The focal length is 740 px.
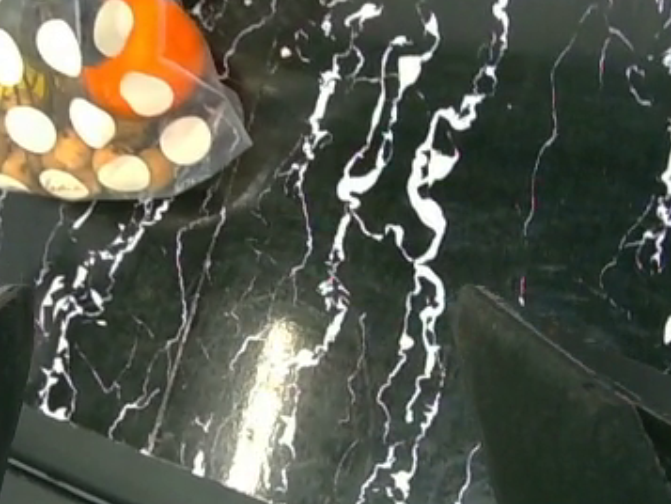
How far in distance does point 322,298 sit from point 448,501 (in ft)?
0.40

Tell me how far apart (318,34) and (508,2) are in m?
0.11

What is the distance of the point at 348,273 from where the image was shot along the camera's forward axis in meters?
0.41

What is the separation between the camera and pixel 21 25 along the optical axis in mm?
401

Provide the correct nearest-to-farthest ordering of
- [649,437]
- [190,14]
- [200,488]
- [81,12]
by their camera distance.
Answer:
[649,437]
[81,12]
[200,488]
[190,14]

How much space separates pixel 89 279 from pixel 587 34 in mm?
327

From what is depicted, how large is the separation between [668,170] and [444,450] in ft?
0.58

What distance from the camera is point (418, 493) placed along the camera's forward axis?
0.38 meters

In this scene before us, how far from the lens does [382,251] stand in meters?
0.41

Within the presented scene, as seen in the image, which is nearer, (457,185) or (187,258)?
(457,185)

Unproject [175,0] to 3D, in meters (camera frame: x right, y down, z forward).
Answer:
(-0.095, -0.149, 0.423)

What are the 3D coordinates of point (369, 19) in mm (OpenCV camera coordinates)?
(20, -141, 443)

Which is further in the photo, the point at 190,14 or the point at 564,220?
the point at 190,14

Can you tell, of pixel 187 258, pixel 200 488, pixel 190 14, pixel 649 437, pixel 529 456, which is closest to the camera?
pixel 649 437

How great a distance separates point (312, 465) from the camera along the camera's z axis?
0.40 metres

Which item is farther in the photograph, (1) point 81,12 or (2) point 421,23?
(2) point 421,23

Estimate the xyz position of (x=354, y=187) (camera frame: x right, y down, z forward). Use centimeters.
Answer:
(1.0, -3.7, 42.4)

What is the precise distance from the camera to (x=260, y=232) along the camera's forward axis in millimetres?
435

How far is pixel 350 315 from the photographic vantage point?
1.345 ft

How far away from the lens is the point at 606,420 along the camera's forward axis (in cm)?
9.5

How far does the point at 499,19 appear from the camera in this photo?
0.42 meters

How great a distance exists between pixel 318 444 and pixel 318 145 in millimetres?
169

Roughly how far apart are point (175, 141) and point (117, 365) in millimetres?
143
